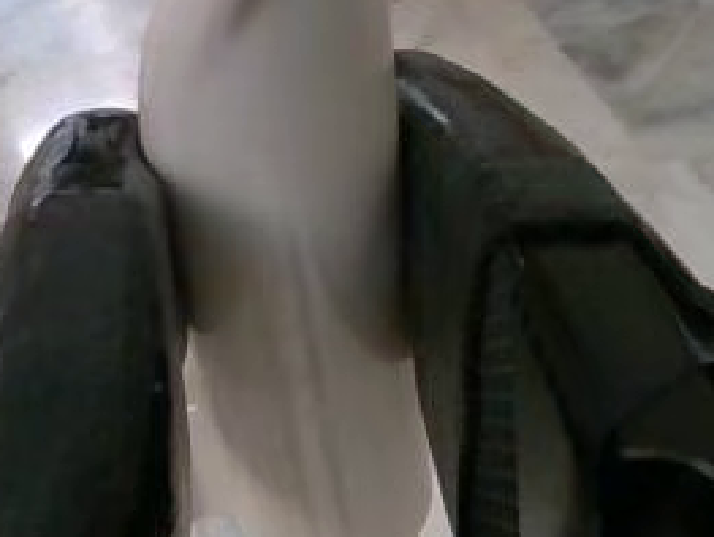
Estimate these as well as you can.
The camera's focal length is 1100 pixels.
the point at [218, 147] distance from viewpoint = 3.1 inches.
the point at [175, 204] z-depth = 3.1 inches.
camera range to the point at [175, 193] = 3.1 inches.
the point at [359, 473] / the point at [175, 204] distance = 1.4 inches.
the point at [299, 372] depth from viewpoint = 3.7 inches.
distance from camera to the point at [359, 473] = 4.1 inches.
